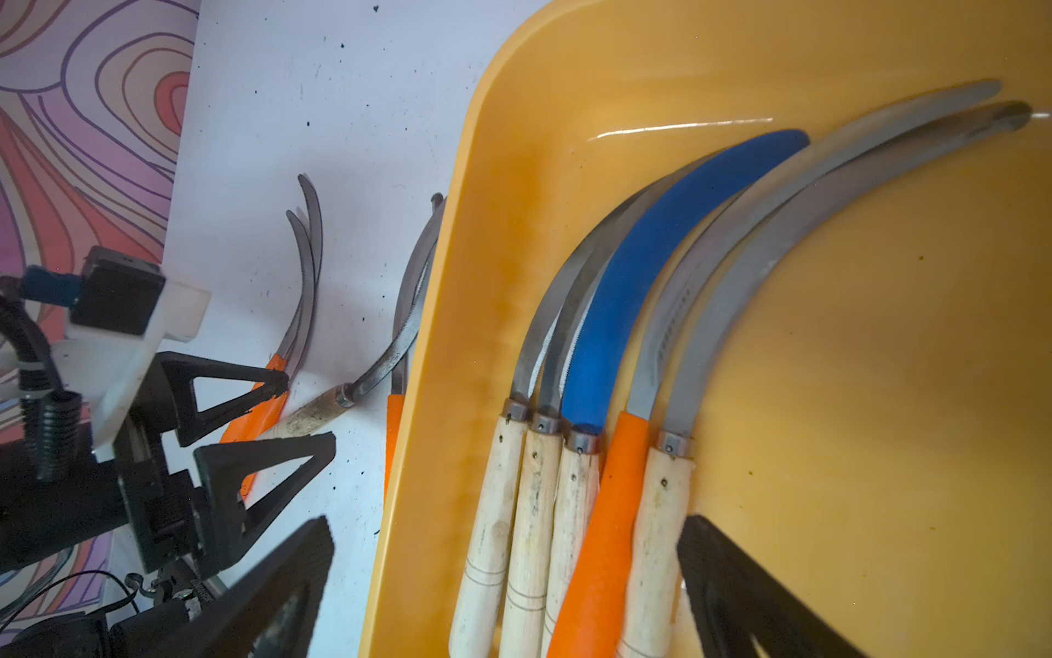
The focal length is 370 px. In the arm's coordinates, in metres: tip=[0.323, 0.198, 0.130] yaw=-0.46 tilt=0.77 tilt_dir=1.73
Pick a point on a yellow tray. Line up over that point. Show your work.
Yellow tray: pixel (853, 399)
Spot straight below the gripper: (610, 466)
Gap right in the picture ≈ 0.097 m
Gap up in the picture ≈ 0.032 m
Picture right, in the arm's axes = (cos(yaw), sin(yaw)) = (cos(-0.46), sin(-0.46)) = (0.896, -0.444)
Picture up, in the arm's axes = (-sin(yaw), cos(yaw)) = (0.444, 0.896)
Move = gap right × picture right + gap up × picture up = 0.097 × (0.896, -0.444) + 0.032 × (0.444, 0.896) = (0.101, -0.014) m
Target = tip + move = (0.323, 0.198) + (0.101, -0.014) = (0.424, 0.184) m
Distance to move = √(0.101² + (-0.014)²) = 0.102 m
Lined up already (within 0.02 m)? 0.102 ≥ 0.02, so no
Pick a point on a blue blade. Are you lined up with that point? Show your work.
Blue blade: pixel (655, 273)
Spot straight below the gripper: (610, 466)
Gap right in the picture ≈ 0.023 m
Gap up in the picture ≈ 0.088 m
Picture right, in the arm's axes = (cos(yaw), sin(yaw)) = (cos(-0.46), sin(-0.46)) = (0.896, -0.444)
Picture up, in the arm's axes = (-sin(yaw), cos(yaw)) = (0.444, 0.896)
Move = gap right × picture right + gap up × picture up = 0.023 × (0.896, -0.444) + 0.088 × (0.444, 0.896) = (0.060, 0.069) m
Target = tip + move = (0.323, 0.198) + (0.060, 0.069) = (0.383, 0.267) m
Distance to move = √(0.060² + 0.069²) = 0.091 m
Lined up (within 0.02 m)? 0.091 ≥ 0.02, so no
